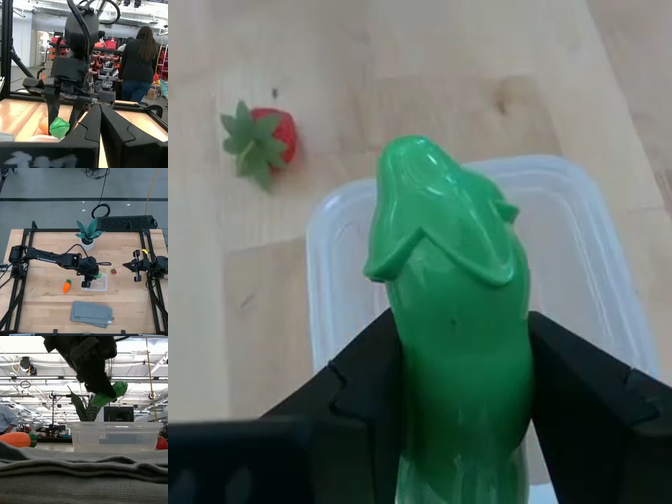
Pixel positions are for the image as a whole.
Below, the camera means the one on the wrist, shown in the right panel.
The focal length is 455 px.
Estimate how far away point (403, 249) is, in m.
0.089
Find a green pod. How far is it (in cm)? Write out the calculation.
Pixel: (447, 315)
Endpoints: (395, 322), (528, 317)
Apparent span = √((528 - 395)² + (322 - 317)²) = 133 px
Physical span ≈ 2.6 cm
Distance from the camera = focal length × physical span / apparent span = 455 × 2.6 / 133 = 8.9 cm
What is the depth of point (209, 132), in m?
0.259
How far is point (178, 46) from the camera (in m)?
0.280
